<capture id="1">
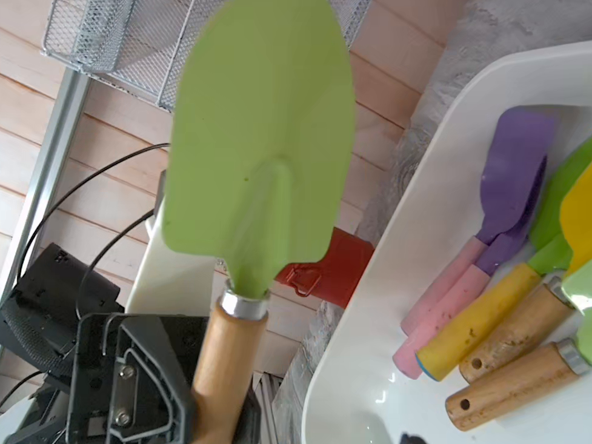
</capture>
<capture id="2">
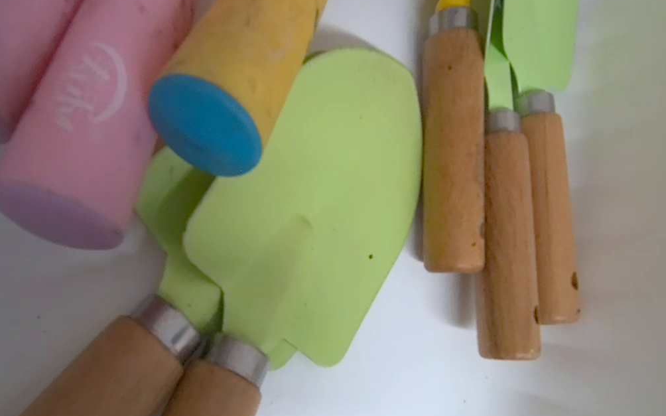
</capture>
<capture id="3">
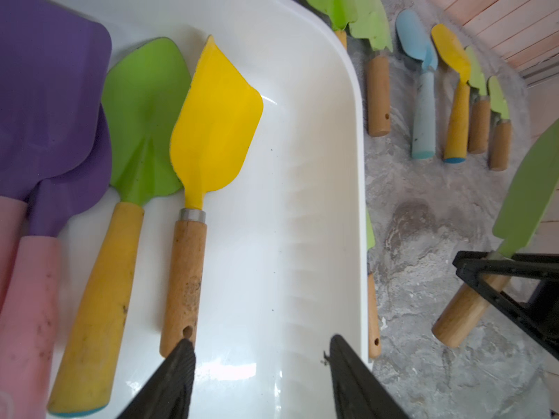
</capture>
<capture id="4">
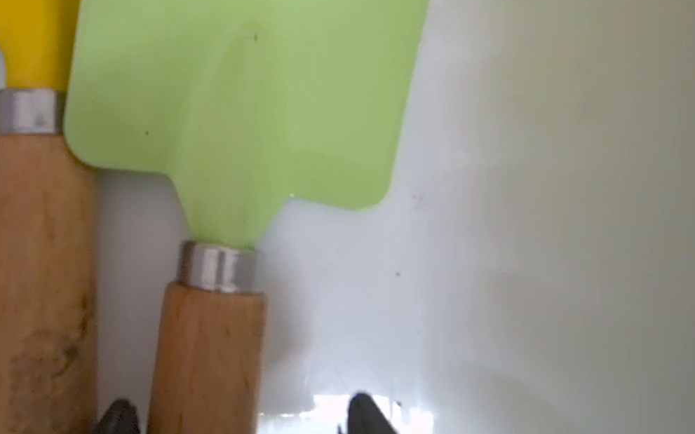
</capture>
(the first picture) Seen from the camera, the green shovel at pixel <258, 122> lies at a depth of 128 millimeters.
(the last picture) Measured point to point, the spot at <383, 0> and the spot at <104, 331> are 91 millimeters apart.
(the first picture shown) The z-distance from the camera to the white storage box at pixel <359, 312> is 376 millimeters.
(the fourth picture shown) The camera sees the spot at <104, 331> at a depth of 103 millimeters.
